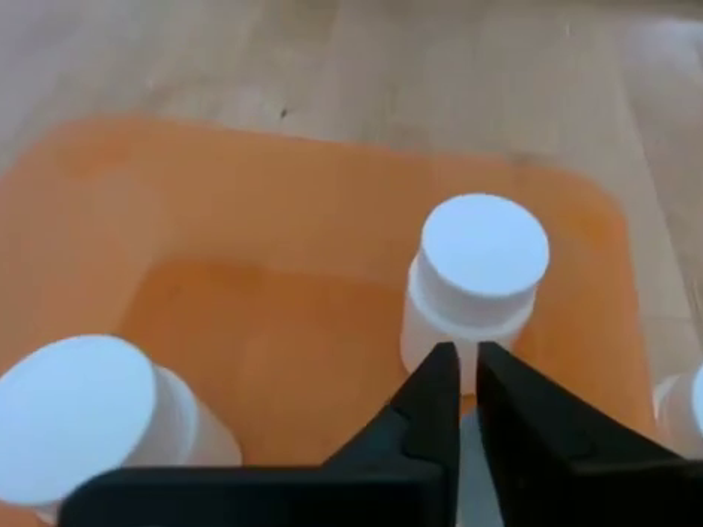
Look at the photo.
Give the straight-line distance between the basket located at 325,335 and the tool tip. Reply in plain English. The gap between the jaw tips and the basket located at 325,335 is about 9.4 cm.
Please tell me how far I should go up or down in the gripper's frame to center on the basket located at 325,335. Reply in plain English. For the arm to point straight at the basket located at 325,335, its up/down shift in the gripper frame is 3.3 cm down.
